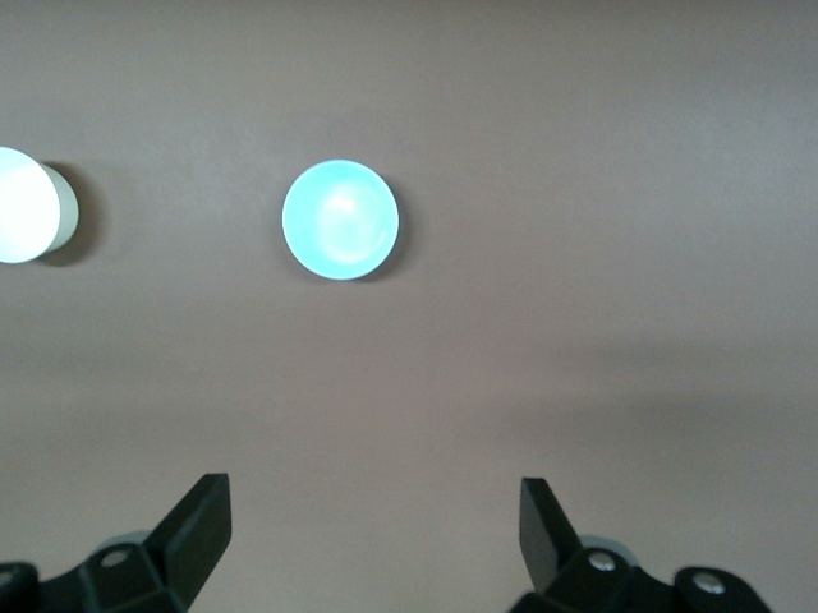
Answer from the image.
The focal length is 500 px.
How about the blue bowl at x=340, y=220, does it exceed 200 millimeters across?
no
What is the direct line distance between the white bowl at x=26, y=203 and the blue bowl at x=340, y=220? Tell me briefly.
About 329 millimeters.
